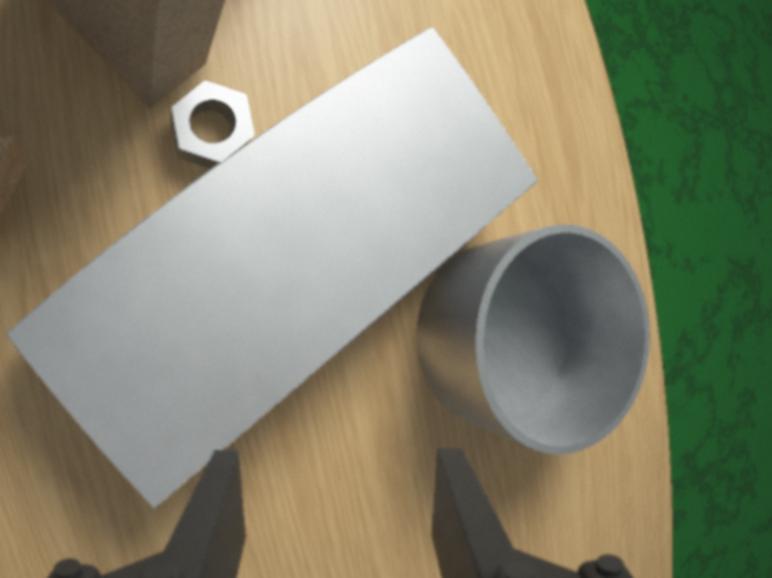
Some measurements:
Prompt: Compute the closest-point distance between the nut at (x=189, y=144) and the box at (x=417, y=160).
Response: 0.2in.

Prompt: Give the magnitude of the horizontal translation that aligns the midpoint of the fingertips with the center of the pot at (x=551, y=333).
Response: 6.7in.

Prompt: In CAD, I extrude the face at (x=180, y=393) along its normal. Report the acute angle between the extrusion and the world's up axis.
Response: 0 deg.

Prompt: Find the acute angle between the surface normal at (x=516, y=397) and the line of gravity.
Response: 0 deg.

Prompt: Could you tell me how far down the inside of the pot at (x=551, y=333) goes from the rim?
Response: 2.7in.

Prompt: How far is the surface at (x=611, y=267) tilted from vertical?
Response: 2 deg.

